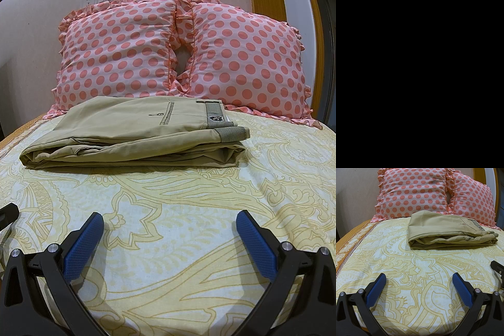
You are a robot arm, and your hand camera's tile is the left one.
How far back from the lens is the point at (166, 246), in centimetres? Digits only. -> 9.7
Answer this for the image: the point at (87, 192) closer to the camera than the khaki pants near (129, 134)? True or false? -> True
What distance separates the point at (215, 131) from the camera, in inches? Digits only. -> 6.2
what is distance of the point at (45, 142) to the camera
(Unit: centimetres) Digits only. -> 16.5
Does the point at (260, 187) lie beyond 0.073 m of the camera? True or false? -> True
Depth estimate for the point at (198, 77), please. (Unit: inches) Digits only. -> 15.4
